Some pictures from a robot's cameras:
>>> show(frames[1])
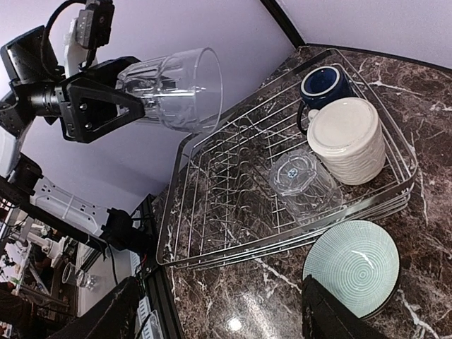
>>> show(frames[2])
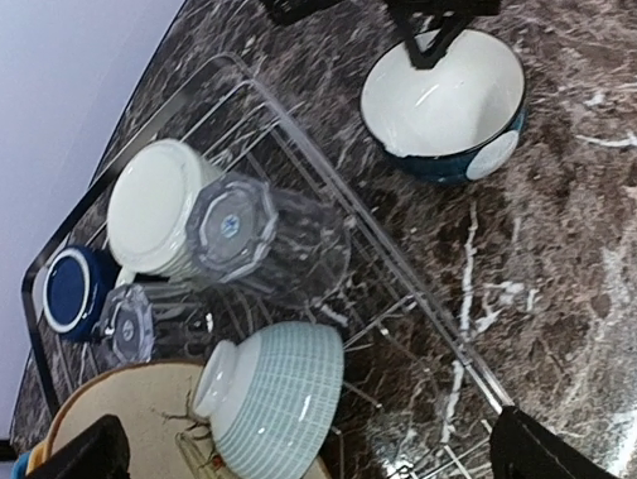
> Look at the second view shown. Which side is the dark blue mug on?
left
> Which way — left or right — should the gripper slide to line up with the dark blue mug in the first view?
right
